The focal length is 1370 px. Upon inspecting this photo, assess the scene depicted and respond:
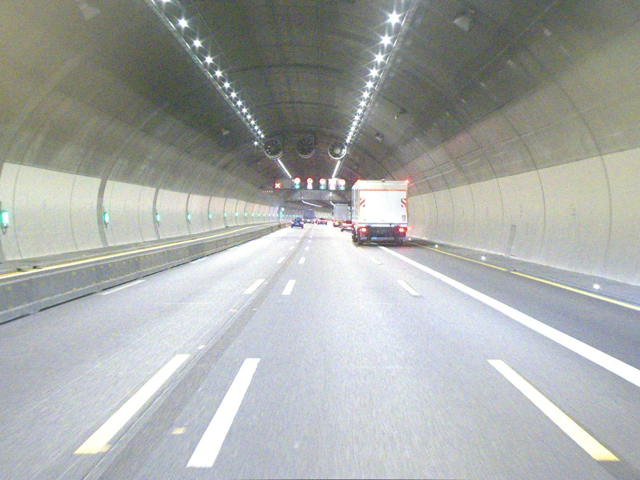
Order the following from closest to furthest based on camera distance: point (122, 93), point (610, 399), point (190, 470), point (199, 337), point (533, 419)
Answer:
point (190, 470)
point (533, 419)
point (610, 399)
point (199, 337)
point (122, 93)

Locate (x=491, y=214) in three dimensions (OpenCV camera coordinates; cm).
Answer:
(765, -115, 6110)

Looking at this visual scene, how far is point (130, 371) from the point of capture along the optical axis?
13261 mm

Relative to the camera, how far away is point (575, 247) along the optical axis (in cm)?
3941

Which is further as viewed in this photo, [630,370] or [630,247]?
[630,247]

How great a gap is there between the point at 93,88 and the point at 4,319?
2691cm

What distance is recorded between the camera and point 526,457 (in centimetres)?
875

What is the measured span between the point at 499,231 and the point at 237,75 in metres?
13.7

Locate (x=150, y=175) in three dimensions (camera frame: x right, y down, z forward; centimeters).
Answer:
(-873, -329, 7074)

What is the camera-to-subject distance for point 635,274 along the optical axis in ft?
102

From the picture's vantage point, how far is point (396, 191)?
69.1 metres

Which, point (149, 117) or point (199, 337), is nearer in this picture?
point (199, 337)

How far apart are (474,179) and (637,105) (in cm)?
3660

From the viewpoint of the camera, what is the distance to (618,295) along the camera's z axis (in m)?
25.6

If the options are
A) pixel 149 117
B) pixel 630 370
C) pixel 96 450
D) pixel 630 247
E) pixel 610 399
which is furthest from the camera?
pixel 149 117

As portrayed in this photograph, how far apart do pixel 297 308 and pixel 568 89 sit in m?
14.9

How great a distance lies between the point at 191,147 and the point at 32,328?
6076 cm

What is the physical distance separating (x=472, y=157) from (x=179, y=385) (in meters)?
50.7

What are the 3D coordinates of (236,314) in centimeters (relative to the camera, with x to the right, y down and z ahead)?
(-125, 111, 2061)

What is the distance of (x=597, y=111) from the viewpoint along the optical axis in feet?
107

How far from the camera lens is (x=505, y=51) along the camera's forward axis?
3682 cm

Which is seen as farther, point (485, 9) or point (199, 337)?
point (485, 9)

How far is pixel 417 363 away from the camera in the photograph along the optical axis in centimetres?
1399
